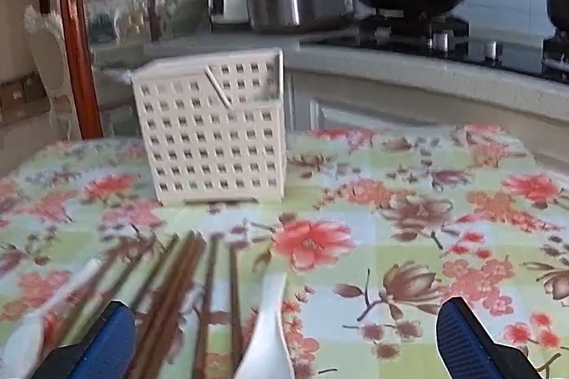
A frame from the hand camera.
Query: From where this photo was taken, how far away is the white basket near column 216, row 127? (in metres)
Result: About 0.406 m.
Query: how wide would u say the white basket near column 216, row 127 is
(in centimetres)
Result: About 14.6 cm across.
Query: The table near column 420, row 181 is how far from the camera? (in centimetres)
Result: About 46.6 cm from the camera.
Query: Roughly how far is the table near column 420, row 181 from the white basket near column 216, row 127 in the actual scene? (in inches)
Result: 9.3 in
